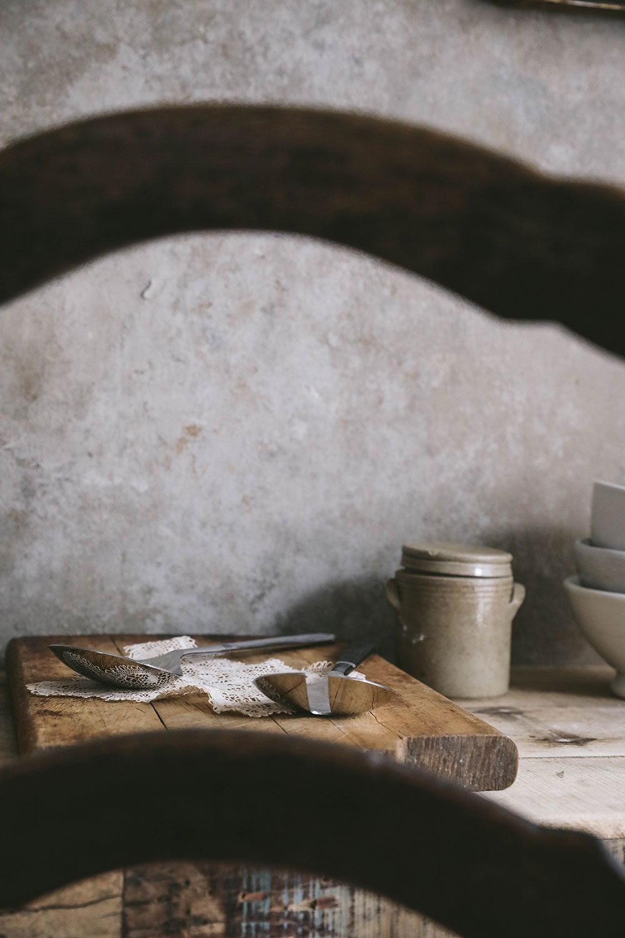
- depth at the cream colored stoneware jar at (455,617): 1195 millimetres
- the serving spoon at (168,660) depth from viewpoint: 1098 millimetres
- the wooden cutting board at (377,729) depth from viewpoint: 968 millimetres
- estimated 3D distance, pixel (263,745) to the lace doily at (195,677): 503 millimetres
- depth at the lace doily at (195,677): 1094 millimetres
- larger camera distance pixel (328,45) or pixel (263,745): pixel (328,45)
